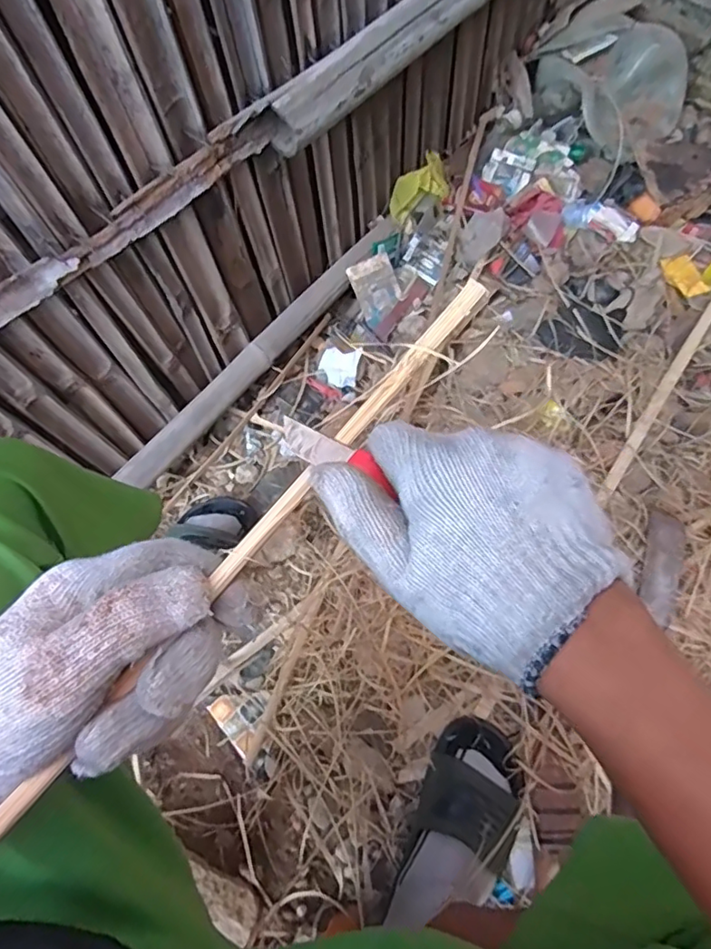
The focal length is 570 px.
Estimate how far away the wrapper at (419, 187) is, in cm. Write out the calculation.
Edge pixels: (388, 204), (445, 172)
Real size ≈ 10.4 cm
Size in the image = √((445 - 388)² + (204 - 172)²) = 65 px
Distance = focal length · real size / size in the image = 570 · 10.4 / 65 = 91.2 cm
